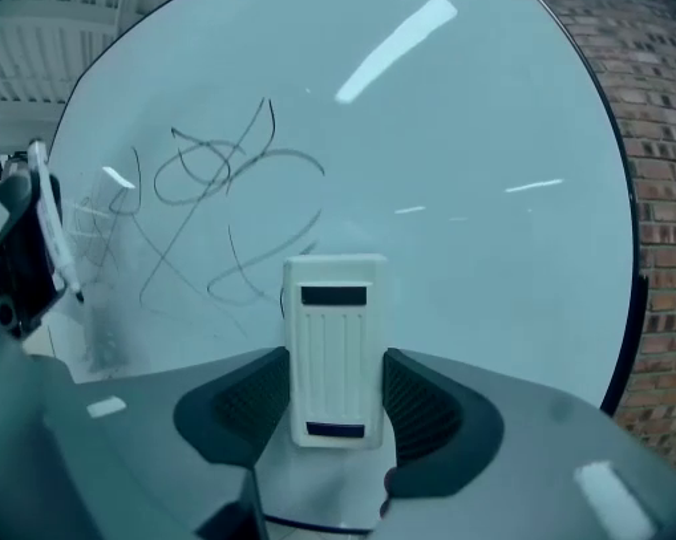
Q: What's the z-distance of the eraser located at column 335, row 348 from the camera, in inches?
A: 3.8
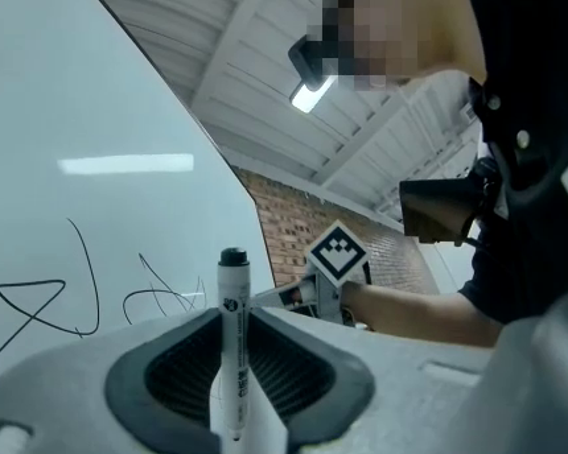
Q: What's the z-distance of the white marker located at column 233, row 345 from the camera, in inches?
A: 3.8
